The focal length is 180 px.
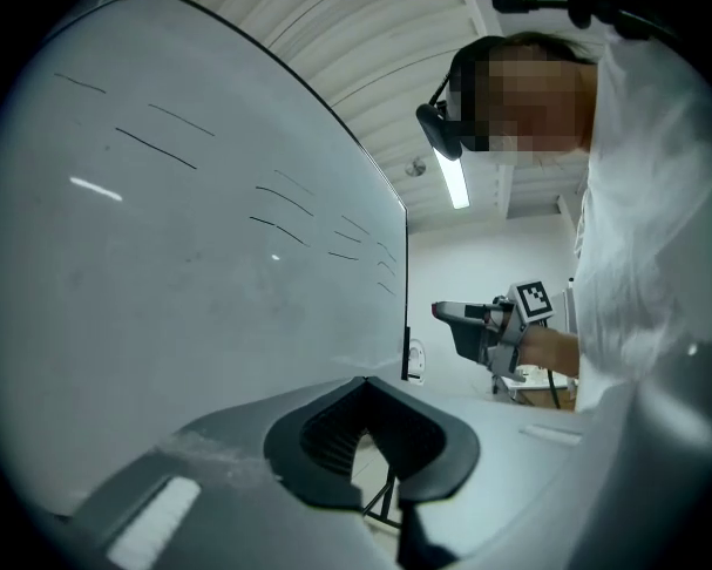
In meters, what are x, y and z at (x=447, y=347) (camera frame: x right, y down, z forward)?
(1.166, 0.804, 2.044)

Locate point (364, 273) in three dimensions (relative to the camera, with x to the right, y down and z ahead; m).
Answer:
(0.023, -0.031, 0.490)

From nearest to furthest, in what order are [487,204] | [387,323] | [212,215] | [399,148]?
1. [212,215]
2. [387,323]
3. [399,148]
4. [487,204]

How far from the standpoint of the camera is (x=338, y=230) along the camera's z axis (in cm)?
41.3

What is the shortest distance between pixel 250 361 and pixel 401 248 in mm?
691

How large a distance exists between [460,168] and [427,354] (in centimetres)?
216.3

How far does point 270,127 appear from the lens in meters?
0.260

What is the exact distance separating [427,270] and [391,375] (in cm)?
217.6

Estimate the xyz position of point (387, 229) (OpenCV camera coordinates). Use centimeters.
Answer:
(12.0, -21.2, 64.8)

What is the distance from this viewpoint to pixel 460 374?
6.120 ft

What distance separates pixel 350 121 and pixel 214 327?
1958mm

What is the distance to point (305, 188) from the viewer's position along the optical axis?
335 millimetres

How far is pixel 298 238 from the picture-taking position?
31.6 centimetres

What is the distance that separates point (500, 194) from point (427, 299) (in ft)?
5.823

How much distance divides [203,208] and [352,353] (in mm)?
409

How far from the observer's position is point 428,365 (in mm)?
2095

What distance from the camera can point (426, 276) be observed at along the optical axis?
8.081 ft

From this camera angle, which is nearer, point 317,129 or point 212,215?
point 212,215

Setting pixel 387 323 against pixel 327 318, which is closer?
pixel 327 318

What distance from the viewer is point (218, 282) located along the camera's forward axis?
201mm

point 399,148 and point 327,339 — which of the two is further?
point 399,148

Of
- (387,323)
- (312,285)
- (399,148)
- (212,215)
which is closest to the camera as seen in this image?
(212,215)

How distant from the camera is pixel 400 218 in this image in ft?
2.566
